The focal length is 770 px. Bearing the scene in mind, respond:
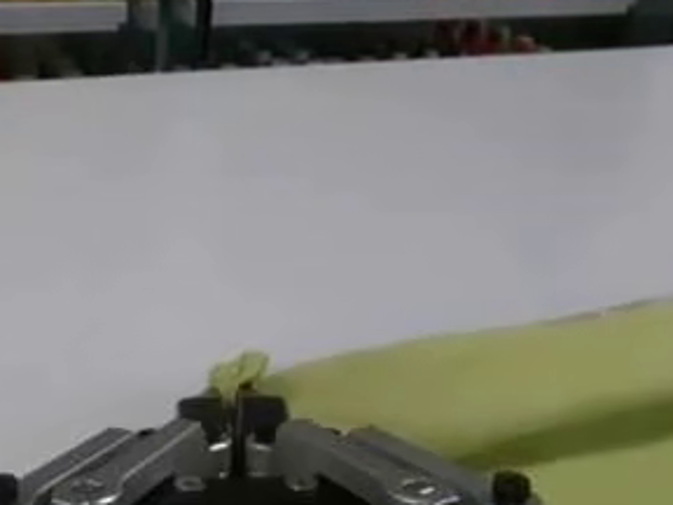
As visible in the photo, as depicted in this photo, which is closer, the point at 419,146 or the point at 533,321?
the point at 533,321

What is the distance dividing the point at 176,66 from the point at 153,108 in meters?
0.52

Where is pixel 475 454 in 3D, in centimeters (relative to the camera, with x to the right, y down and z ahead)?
(4.4, 6.7, 27.2)

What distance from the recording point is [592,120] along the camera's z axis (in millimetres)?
593

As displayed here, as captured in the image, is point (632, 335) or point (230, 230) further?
point (230, 230)

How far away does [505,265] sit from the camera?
380 millimetres

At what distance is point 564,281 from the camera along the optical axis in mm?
377

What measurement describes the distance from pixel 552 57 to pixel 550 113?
16.6 centimetres

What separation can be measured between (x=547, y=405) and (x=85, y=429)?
15.6cm

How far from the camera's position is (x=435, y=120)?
21.23 inches

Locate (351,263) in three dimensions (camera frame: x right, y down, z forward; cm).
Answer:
(0.5, 0.4, 35.5)

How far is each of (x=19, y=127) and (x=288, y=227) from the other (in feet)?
0.56

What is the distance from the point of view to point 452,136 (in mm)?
513

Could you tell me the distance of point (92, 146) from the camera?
1.344ft

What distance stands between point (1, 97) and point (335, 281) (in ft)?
0.84

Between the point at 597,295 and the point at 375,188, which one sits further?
the point at 375,188

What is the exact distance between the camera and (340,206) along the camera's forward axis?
15.72 inches

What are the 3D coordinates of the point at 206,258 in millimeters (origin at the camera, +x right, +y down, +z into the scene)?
(-57, 3, 333)

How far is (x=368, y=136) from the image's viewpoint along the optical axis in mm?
489

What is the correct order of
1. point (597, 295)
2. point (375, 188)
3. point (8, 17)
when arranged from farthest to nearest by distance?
point (8, 17), point (375, 188), point (597, 295)

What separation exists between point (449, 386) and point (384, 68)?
0.39 metres

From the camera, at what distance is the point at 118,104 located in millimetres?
465

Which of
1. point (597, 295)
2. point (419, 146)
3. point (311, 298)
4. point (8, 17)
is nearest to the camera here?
point (311, 298)
